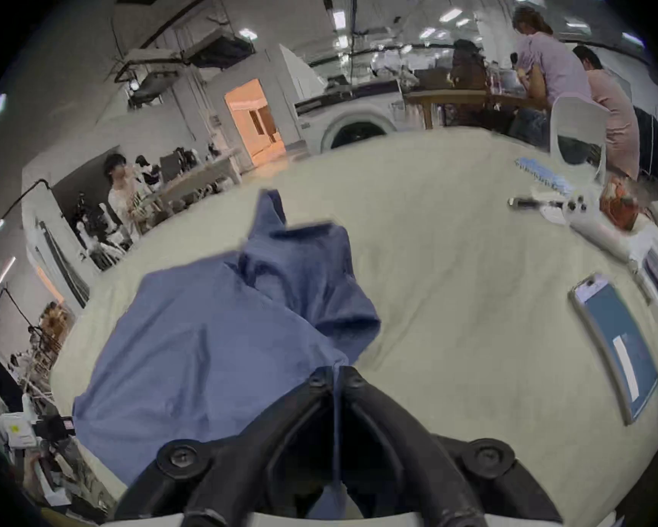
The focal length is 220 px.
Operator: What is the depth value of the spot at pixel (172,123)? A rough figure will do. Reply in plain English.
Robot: I'd estimate 153 inches.
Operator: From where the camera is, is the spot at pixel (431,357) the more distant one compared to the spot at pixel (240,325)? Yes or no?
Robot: no
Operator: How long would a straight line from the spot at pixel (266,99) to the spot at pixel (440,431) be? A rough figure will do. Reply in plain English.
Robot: approx 257 inches
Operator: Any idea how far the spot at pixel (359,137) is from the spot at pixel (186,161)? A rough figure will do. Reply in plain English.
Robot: I get 102 inches.
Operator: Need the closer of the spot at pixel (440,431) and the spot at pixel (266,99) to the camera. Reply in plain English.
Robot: The spot at pixel (440,431), I think.
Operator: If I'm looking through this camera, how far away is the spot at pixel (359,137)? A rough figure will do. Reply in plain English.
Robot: Approximately 43 inches.
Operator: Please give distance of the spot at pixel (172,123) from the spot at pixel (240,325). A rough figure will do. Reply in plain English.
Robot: Close to 259 inches.
